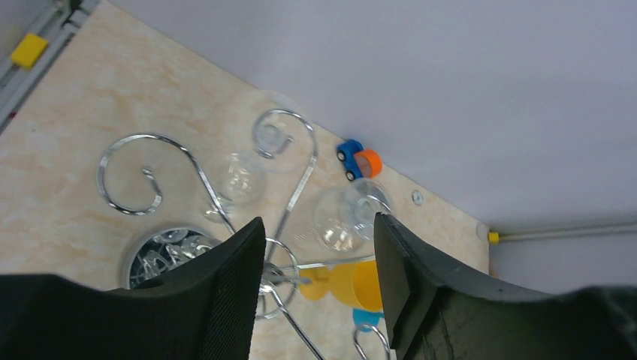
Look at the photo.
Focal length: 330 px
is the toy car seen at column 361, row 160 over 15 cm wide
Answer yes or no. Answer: No
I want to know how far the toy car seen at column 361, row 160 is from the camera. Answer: 69.0 cm
